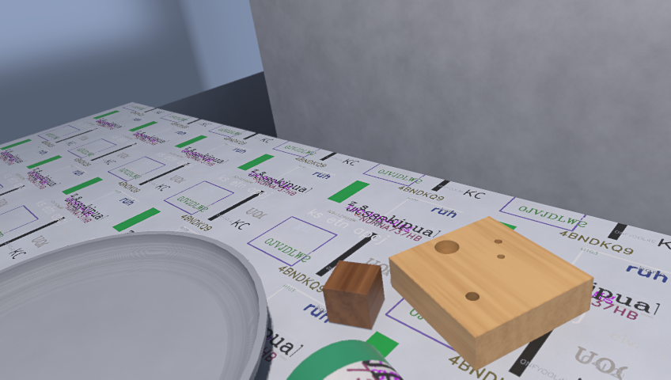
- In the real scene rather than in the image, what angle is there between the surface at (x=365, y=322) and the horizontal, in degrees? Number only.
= 90
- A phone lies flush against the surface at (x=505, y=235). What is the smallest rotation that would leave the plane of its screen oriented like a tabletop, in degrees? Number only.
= 0
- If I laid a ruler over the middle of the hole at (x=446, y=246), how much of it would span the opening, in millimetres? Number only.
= 16
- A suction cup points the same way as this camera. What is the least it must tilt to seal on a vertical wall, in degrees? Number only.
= 27
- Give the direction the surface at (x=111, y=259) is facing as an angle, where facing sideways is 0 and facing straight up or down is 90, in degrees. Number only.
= 58
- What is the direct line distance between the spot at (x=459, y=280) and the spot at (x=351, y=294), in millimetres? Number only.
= 65
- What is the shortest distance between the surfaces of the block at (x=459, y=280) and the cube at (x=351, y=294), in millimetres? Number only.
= 11
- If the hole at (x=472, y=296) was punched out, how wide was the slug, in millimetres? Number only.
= 8
